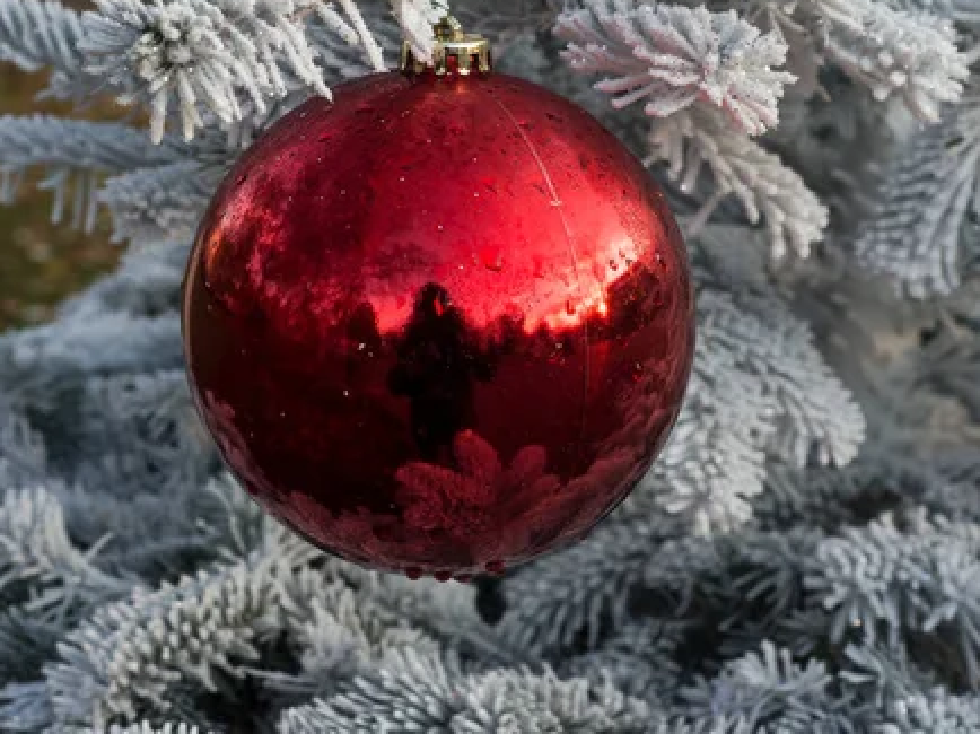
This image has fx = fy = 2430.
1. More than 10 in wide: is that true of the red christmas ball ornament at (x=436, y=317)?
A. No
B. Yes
A
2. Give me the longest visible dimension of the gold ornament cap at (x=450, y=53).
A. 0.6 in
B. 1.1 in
B
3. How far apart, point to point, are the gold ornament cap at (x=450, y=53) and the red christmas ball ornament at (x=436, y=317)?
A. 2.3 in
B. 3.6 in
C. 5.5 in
B
